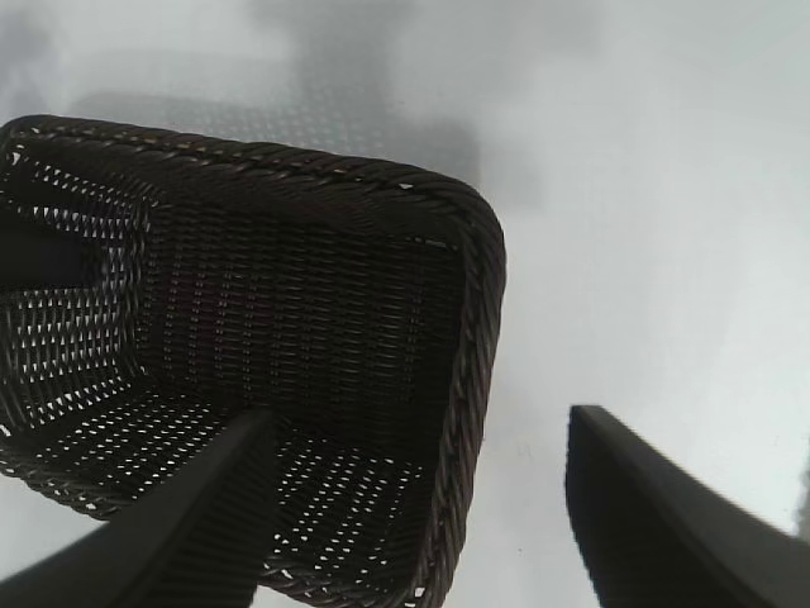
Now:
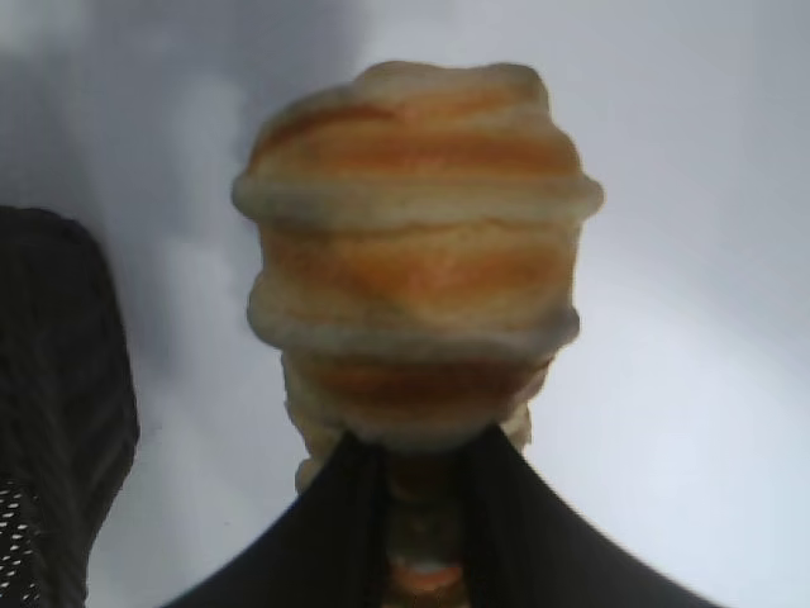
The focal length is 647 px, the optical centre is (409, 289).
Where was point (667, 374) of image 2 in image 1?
out of view
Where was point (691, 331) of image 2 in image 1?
out of view
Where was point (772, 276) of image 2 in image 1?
out of view
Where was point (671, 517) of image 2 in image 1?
out of view
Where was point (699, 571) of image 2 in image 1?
out of view
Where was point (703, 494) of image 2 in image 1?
out of view
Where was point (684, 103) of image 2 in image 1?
out of view
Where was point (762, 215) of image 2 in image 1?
out of view
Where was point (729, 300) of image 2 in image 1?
out of view
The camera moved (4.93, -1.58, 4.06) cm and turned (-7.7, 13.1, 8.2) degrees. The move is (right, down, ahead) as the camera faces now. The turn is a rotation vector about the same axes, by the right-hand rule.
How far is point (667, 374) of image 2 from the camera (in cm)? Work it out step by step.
Same point in image 1: out of view, so can't triangulate
Depth ≈ 19.6 cm
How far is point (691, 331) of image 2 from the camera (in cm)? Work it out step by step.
Same point in image 1: out of view, so can't triangulate
Depth ≈ 19.2 cm
